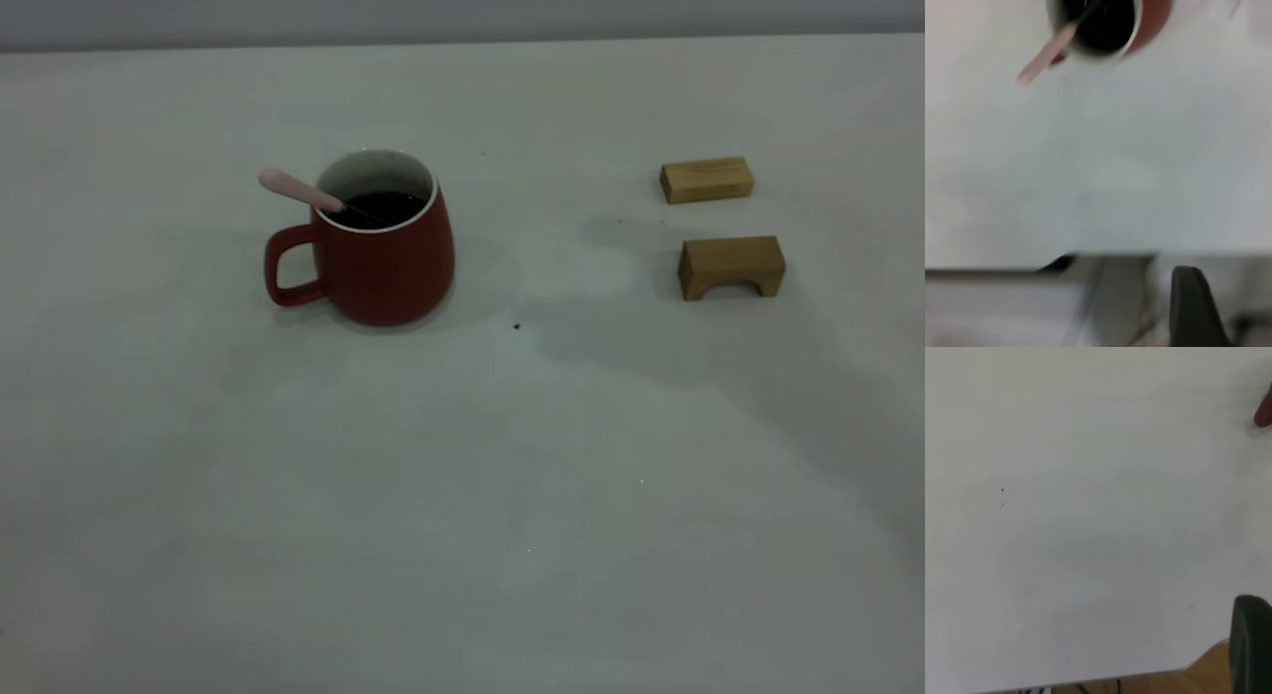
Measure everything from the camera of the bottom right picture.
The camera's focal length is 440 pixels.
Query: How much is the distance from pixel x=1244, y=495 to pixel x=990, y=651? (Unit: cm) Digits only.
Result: 33.9
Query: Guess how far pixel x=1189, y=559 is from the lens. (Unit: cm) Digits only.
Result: 49.9
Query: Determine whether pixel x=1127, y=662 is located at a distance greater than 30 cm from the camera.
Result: yes
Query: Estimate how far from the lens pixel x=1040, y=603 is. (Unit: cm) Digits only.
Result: 48.8
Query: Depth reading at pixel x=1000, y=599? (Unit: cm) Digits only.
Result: 49.3
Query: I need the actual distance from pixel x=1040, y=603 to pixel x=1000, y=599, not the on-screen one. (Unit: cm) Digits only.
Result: 4.4
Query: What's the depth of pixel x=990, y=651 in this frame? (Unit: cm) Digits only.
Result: 46.8
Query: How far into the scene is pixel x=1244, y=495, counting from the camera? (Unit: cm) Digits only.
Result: 53.1
